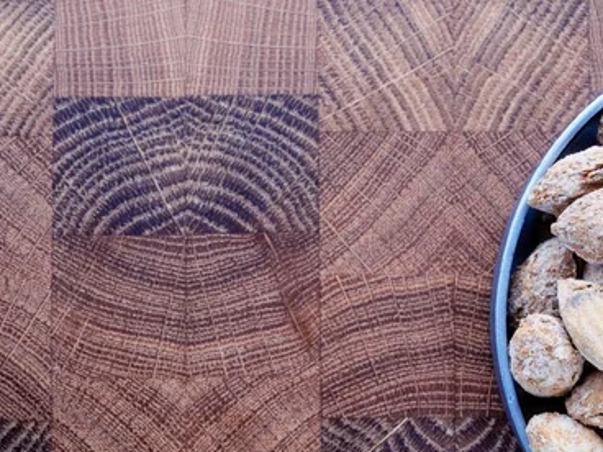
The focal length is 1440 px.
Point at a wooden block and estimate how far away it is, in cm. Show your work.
Location: (185, 164)
Edge pixels: (58, 167), (317, 164)
Span in pixels = √((317 − 58)² + (167 − 164)²) = 259 px
True span ≈ 5.3 cm
Distance = focal length × true span / span in pixels = 1440 × 5.3 / 259 = 29.5 cm
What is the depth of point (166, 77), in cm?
29.2
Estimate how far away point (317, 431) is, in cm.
29.1
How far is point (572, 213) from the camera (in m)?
0.248
